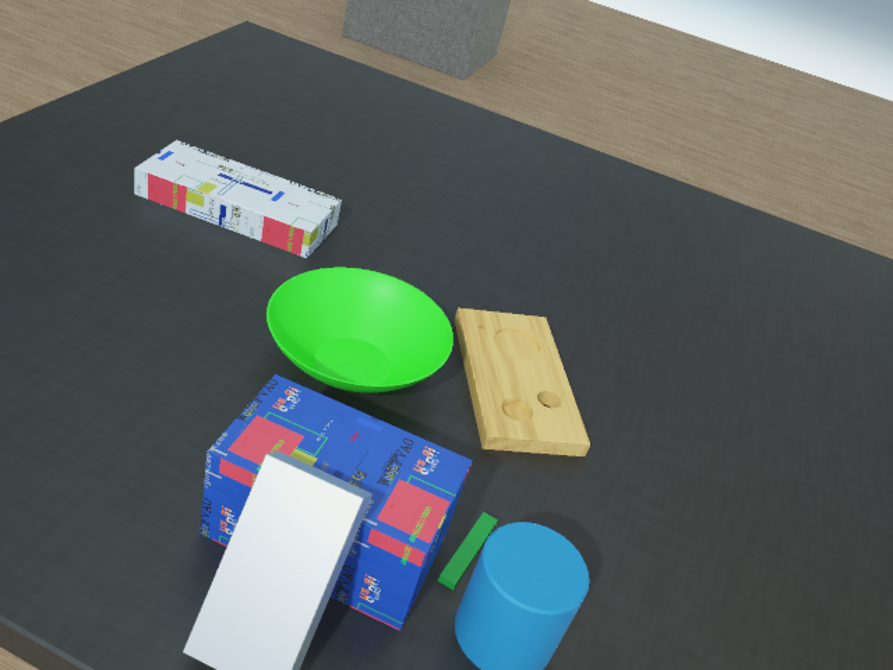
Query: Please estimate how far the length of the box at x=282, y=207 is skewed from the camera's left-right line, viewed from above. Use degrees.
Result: 17°.
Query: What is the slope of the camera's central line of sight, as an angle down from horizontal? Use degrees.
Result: 37°.
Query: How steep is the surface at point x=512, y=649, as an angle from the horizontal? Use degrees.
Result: 90°.
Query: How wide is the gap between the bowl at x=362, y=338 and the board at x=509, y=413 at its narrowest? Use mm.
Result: 34 mm.
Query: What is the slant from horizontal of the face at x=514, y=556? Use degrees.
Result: 0°.
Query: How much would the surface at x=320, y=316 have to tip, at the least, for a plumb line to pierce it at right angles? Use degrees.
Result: 41°.
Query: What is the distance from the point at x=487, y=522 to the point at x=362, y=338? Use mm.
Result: 189 mm.
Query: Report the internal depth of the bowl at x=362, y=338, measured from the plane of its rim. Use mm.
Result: 39 mm.
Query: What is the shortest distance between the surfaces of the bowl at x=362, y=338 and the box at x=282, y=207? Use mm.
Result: 74 mm.
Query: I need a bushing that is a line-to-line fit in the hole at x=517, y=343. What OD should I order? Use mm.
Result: 39 mm.
